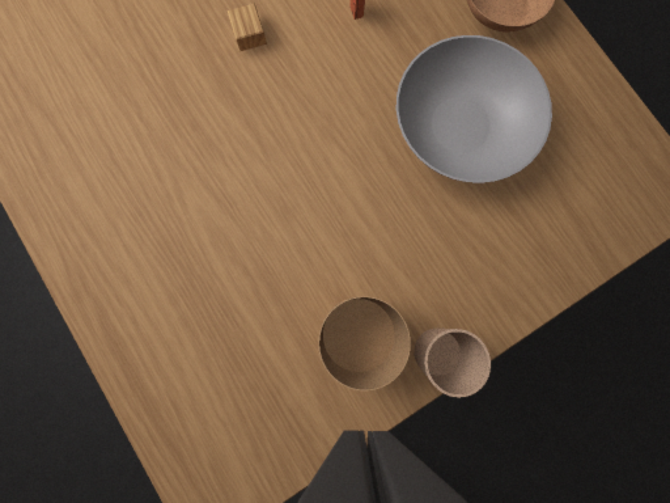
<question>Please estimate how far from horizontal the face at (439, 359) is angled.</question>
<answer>0°</answer>
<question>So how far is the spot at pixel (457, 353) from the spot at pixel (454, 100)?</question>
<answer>13 inches</answer>
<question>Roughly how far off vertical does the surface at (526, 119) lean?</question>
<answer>42°</answer>
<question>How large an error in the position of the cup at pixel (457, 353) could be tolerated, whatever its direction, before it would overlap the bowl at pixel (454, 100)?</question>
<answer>7 inches</answer>
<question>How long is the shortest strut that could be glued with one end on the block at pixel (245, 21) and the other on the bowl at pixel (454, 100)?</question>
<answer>8 inches</answer>
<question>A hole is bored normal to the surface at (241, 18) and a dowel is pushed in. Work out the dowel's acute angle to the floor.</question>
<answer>90°</answer>
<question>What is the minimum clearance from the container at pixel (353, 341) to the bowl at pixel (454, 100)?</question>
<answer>7 inches</answer>
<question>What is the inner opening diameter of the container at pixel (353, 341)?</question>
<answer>4 inches</answer>
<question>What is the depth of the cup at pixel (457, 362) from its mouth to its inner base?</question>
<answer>3 inches</answer>
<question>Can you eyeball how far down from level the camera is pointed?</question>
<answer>83°</answer>
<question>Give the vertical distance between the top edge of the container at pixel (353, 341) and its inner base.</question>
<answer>3 inches</answer>
